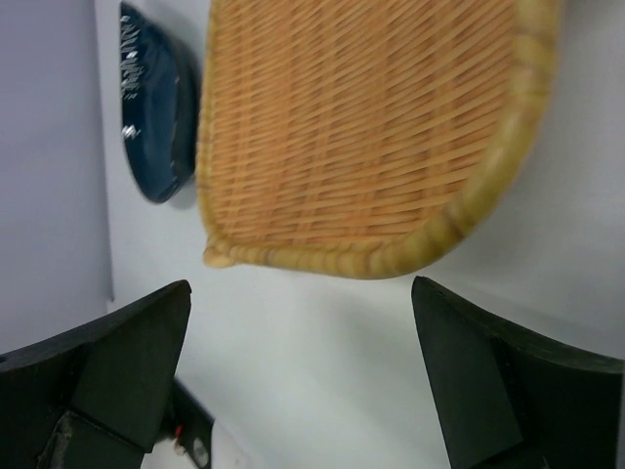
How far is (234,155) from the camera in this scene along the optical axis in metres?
0.236

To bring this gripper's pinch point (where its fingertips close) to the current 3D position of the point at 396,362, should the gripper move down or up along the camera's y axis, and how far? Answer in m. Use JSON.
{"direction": "down", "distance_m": 0.052}

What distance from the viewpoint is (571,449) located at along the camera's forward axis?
61 millimetres

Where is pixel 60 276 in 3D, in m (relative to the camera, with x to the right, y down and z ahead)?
(-0.417, 0.063, 0.627)

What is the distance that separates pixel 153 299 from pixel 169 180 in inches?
10.40

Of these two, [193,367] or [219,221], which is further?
[193,367]

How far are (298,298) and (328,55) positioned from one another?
165 mm

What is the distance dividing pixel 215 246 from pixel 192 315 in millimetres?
229

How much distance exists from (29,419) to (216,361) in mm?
346

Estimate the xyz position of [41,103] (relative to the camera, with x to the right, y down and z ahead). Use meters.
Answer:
(-0.398, -0.196, 0.556)

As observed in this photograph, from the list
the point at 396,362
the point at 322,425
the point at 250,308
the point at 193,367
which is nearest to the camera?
the point at 396,362

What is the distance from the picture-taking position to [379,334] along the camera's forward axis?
0.748 ft

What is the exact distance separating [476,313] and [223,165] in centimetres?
18.3

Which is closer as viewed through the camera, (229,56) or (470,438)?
(470,438)

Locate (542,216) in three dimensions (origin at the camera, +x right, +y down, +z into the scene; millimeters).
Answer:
(93, -9, 156)

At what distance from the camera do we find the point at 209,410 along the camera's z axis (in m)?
0.424

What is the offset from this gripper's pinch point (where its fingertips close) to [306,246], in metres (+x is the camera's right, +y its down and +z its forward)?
(0.002, -0.015, 0.019)

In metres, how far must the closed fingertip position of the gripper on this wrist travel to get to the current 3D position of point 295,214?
0.048

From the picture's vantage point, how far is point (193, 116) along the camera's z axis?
0.345m

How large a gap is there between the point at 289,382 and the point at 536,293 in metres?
0.201

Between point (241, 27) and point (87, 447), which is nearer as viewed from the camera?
point (87, 447)

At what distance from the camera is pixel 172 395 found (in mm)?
488

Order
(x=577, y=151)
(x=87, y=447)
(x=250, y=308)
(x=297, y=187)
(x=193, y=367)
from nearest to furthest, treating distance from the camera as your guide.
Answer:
1. (x=87, y=447)
2. (x=577, y=151)
3. (x=297, y=187)
4. (x=250, y=308)
5. (x=193, y=367)

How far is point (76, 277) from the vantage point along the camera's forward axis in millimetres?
644

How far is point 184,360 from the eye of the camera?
0.462 m

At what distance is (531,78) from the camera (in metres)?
0.093

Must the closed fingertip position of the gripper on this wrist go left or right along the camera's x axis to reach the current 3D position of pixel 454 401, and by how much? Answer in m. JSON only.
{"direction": "right", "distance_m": 0.044}
